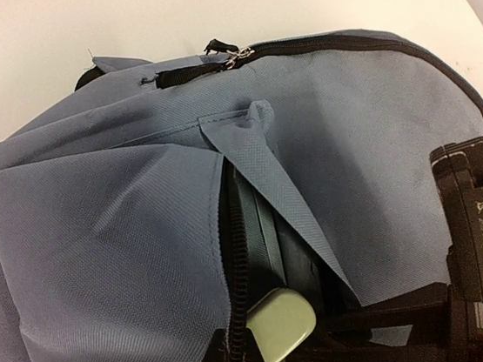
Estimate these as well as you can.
Starting from the centre of the picture, which direction leads away from the bag at 101,219, right or left?

Right

Would a rule saying the gripper must be to the right of the black zip at 345,43, in the camera's view, be satisfied?

No

